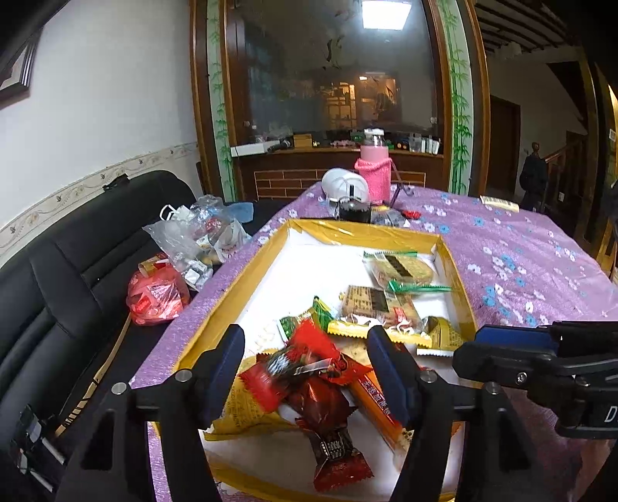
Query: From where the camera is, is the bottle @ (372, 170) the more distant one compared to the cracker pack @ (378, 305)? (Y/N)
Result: Y
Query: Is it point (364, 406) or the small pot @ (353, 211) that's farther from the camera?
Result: The small pot @ (353, 211)
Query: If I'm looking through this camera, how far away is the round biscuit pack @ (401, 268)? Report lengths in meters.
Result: 0.261 m
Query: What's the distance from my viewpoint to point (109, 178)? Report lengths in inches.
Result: 34.6 in
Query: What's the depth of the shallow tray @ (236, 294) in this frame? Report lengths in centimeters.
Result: 23.3 cm
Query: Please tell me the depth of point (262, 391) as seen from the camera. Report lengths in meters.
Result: 0.131 m
